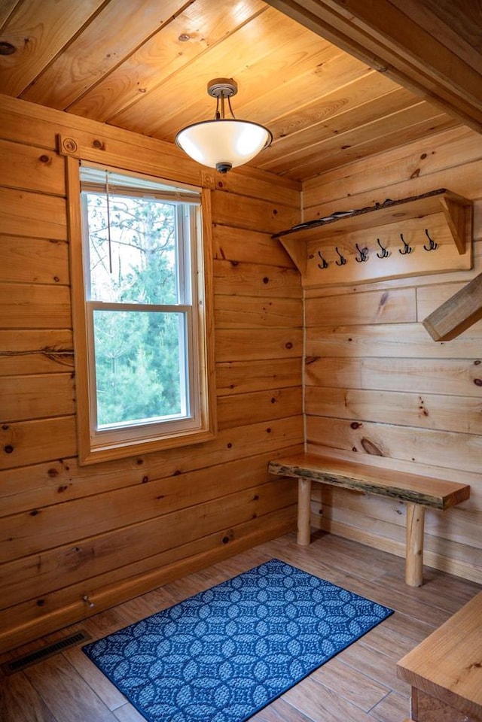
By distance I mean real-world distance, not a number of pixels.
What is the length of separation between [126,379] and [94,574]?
939 millimetres

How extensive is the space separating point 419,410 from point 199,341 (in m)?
1.27

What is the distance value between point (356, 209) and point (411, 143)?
0.45 metres

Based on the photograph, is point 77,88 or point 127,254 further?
point 127,254

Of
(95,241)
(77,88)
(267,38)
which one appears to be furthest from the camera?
(95,241)

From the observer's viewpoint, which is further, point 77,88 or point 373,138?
point 373,138

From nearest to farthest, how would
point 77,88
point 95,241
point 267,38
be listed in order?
point 267,38 → point 77,88 → point 95,241

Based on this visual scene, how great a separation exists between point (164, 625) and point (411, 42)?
7.87 feet

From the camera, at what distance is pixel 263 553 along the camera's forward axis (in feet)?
9.63

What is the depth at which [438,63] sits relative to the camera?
57.8 inches

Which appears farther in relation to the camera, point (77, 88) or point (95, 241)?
point (95, 241)

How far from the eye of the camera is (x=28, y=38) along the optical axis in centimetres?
166

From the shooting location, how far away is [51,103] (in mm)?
2139

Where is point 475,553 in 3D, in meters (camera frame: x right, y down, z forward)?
(1.20, 0.98, 2.53)

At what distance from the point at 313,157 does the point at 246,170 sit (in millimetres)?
396

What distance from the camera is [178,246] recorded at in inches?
105

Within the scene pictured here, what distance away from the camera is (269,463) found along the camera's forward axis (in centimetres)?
308

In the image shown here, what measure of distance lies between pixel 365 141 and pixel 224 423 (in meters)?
1.73

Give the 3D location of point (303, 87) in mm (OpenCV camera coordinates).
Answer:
(259, -1127, 2041)

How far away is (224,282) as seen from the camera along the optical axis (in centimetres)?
284

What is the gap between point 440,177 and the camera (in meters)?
2.58

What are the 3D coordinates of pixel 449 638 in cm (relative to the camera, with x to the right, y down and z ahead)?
(63, 84, 150)

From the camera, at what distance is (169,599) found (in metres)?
2.46
